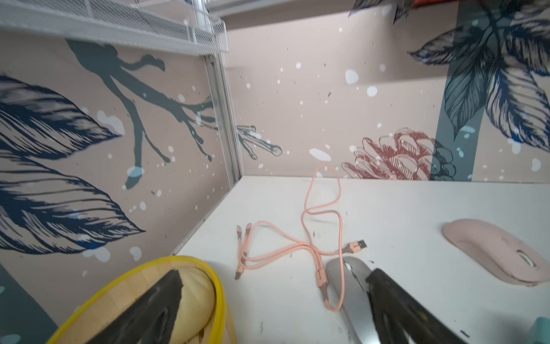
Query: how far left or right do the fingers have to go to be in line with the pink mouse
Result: For the pink mouse: 293 mm right.
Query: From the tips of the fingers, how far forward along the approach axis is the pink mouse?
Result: Approx. 111 mm.
